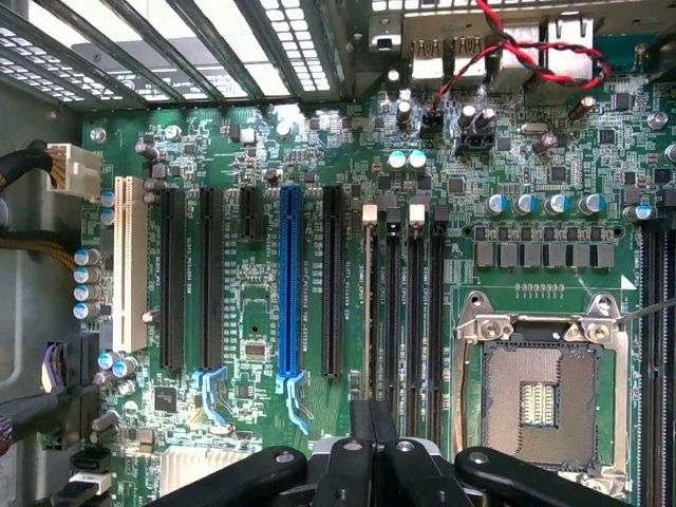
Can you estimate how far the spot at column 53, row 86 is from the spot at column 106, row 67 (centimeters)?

Around 3.7 centimeters, point to point.

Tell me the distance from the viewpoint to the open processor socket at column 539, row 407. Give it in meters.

The open processor socket at column 539, row 407 sits about 0.190 meters away.

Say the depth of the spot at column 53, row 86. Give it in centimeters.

18.8 centimeters from the camera.

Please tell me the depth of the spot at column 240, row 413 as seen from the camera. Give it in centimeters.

That's 20.8 centimeters.

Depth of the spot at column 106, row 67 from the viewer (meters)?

Around 0.172 meters.

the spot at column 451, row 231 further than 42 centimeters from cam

no

